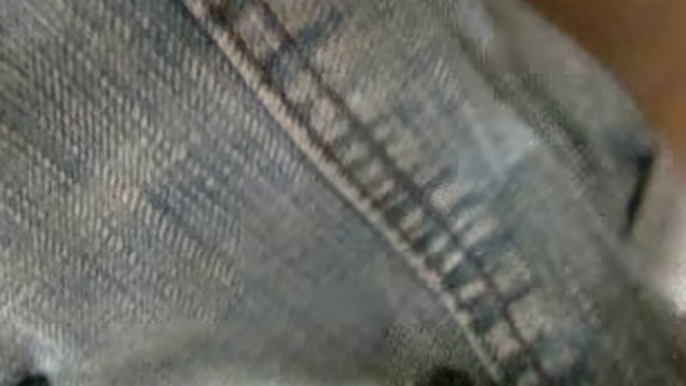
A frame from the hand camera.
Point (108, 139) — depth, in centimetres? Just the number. 9.4
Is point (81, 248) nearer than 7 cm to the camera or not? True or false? false
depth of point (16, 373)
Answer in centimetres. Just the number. 10.1
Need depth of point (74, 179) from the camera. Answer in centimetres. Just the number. 9.5
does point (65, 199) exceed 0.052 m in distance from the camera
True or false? true
